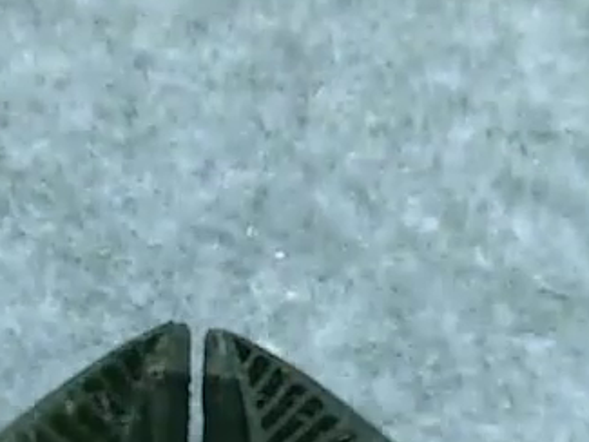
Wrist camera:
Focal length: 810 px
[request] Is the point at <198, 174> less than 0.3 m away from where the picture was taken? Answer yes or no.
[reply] yes
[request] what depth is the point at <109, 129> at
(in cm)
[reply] 14.6 cm
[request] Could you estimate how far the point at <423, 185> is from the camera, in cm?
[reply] 14.3 cm
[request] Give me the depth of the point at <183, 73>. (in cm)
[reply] 14.8 cm
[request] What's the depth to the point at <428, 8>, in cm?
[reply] 14.8 cm
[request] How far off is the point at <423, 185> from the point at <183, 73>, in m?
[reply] 0.048 m
